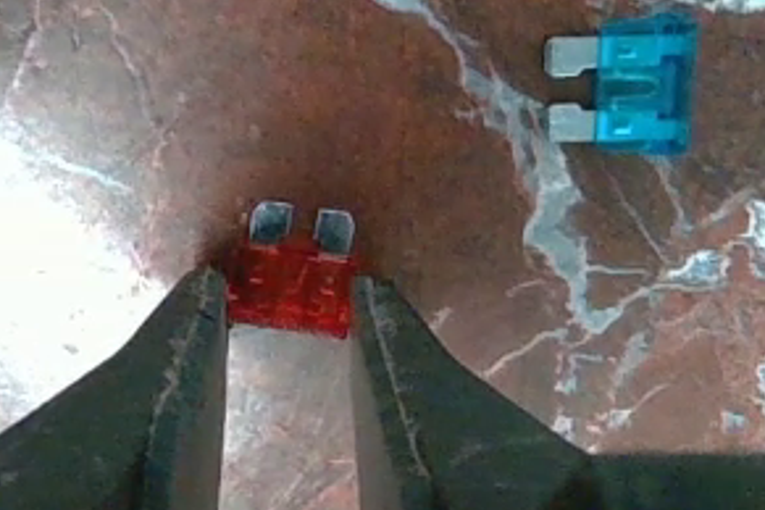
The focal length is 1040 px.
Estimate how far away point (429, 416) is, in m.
0.092
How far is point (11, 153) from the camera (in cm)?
14.3
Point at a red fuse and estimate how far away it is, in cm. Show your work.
Location: (287, 277)
Opposite edges: (231, 258), (354, 276)
Span in pixels = sqrt((354 - 231)^2 + (276 - 258)^2) = 124 px
Physical span ≈ 1.8 cm
Distance from the camera = focal length * physical span / span in pixels = 1040 * 1.8 / 124 = 15.1 cm
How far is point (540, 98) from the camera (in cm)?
14.0
